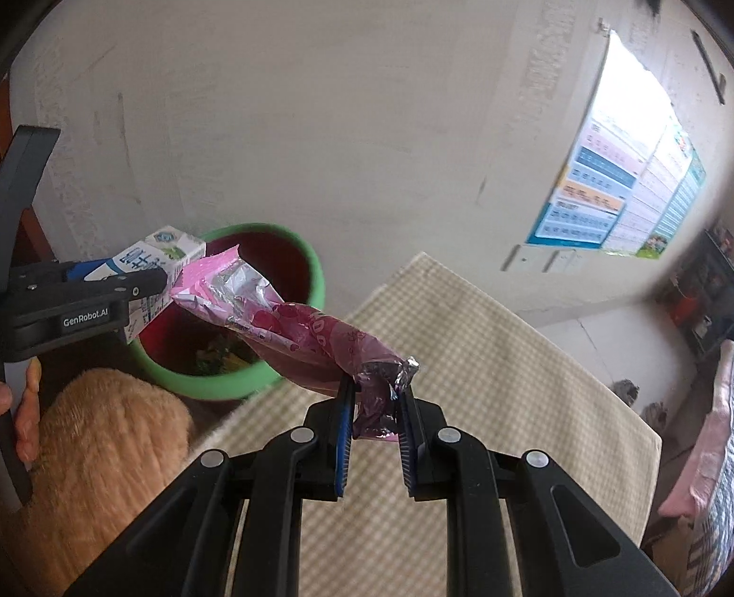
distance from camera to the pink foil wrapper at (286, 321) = 13 cm
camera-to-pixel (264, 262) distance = 40 cm
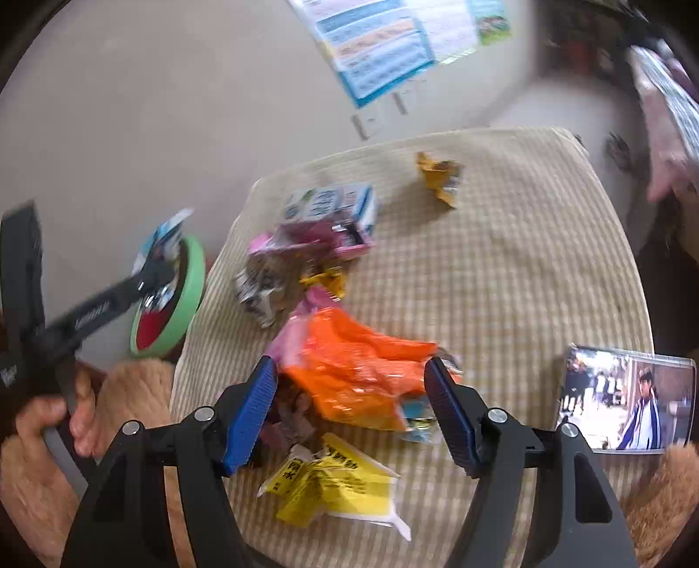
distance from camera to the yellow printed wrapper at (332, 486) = 13 cm
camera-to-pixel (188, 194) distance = 50 cm
